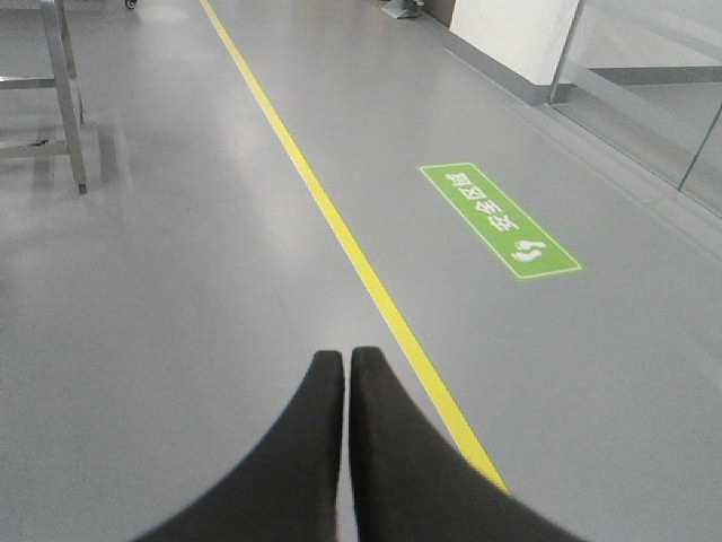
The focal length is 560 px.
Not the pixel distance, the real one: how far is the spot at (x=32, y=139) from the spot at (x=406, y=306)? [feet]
5.3 ft
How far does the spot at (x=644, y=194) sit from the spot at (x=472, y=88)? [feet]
3.9 ft
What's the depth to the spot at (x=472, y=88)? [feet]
10.4 ft
